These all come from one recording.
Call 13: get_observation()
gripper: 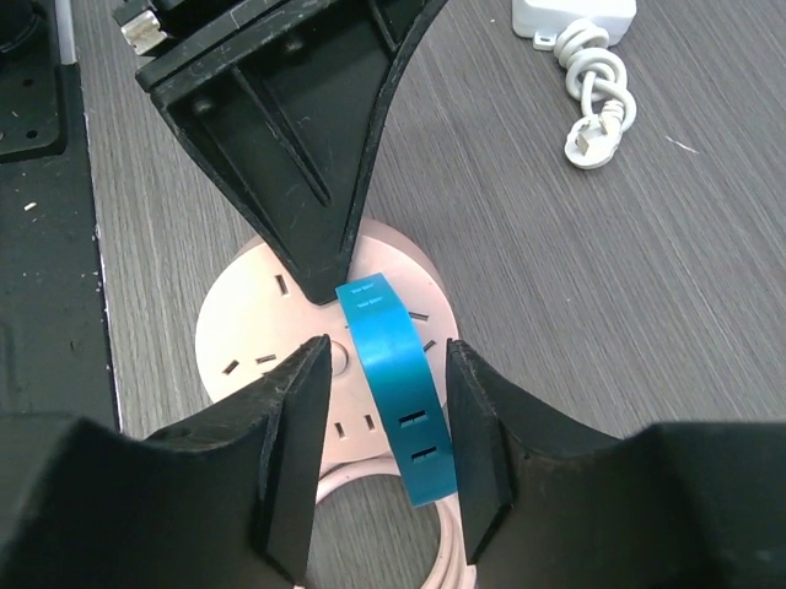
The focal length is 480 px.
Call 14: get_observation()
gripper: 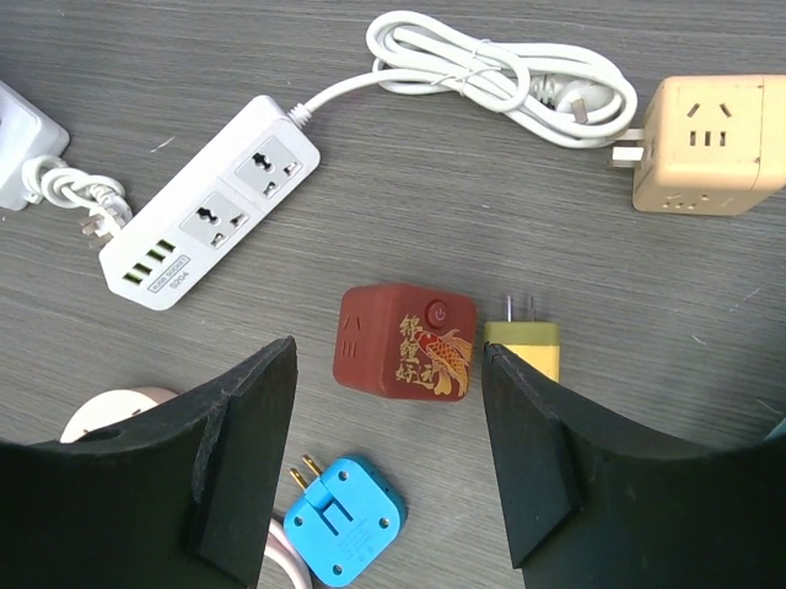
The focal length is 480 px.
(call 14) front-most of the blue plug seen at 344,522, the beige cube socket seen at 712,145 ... beige cube socket
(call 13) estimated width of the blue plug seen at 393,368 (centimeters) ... 1.6
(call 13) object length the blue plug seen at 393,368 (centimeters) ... 6.9
